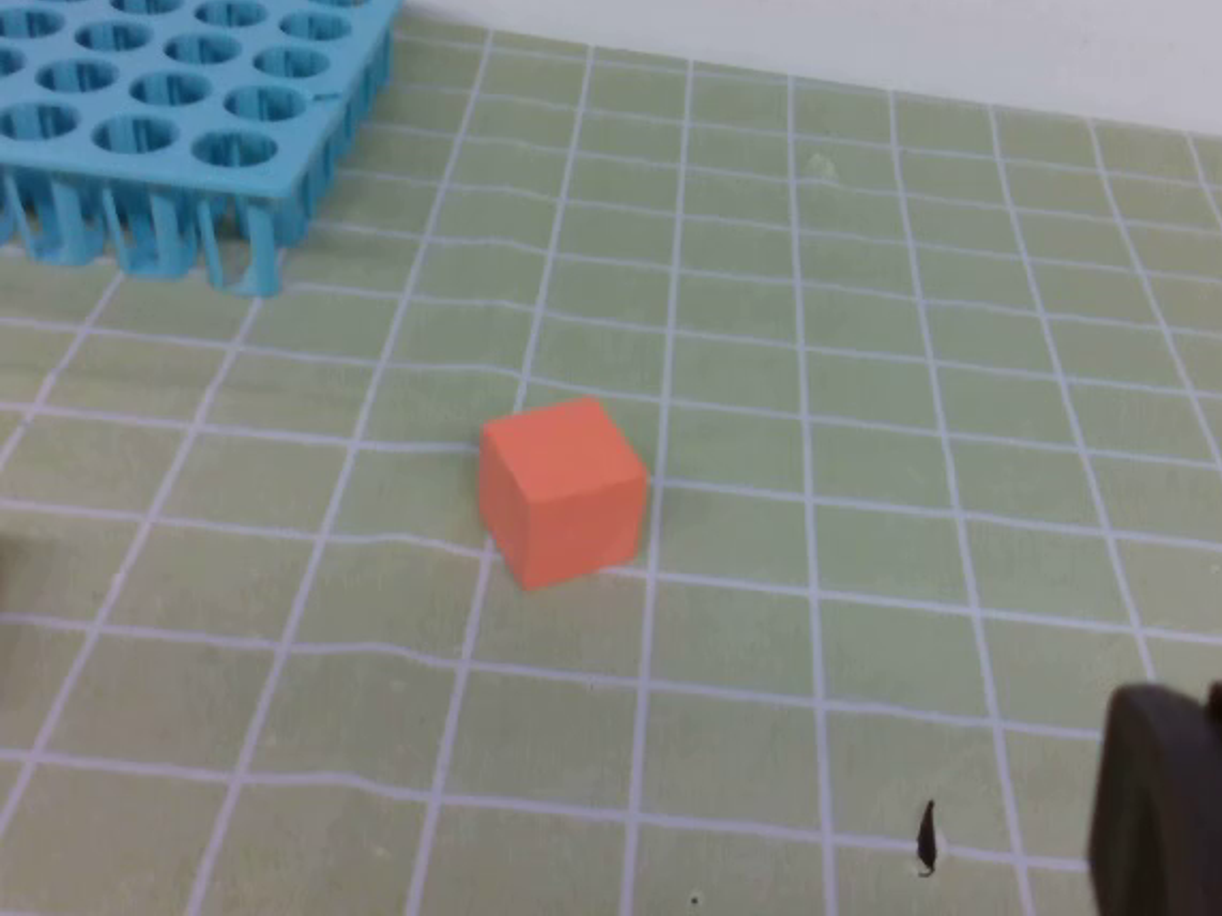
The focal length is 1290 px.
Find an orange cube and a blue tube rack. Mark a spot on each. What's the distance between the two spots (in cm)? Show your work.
Orange cube: at (561, 491), depth ≈ 34.5 cm
Blue tube rack: at (174, 93), depth ≈ 46.4 cm
Gap across the image ≈ 20.0 cm
Depth gap = 46.4 - 34.5 = 11.9 cm
Distance = √(gap across the image² + depth gap²) = √(20.0² + 11.9²) = 23.3 cm
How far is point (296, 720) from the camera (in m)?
0.324
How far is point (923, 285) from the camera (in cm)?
50.6
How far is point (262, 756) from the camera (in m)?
0.315
